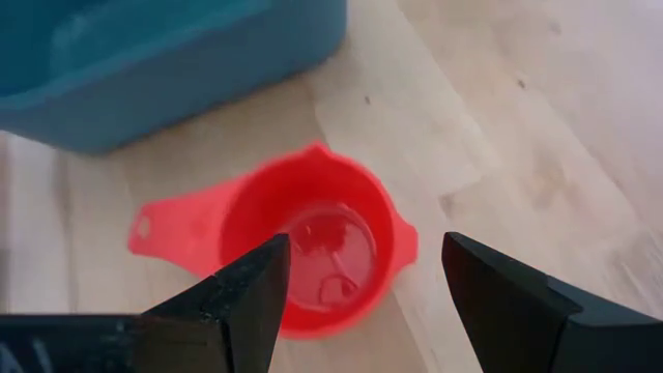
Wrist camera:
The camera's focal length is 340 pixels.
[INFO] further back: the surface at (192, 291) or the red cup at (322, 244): The red cup at (322, 244).
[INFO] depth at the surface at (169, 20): 28 cm.
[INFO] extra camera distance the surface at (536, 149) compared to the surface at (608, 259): 3 cm.
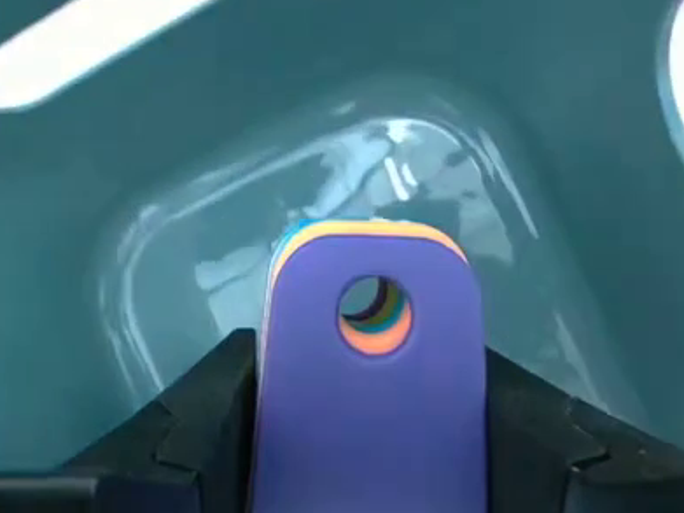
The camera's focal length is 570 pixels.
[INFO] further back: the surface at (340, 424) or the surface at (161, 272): The surface at (161, 272).
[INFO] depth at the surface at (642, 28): 11 cm.
